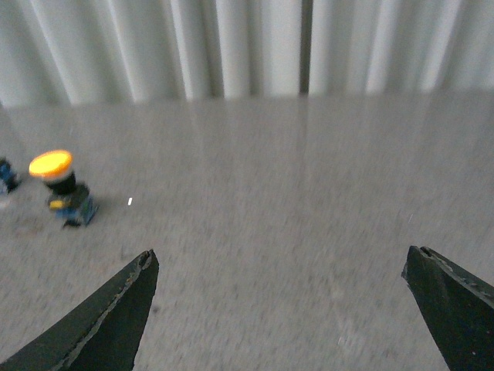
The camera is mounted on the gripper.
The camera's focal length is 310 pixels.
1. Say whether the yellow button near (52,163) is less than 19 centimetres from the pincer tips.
no
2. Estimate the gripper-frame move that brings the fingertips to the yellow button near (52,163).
left 19.4 centimetres, down 5.4 centimetres and forward 18.7 centimetres
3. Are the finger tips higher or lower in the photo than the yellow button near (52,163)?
lower
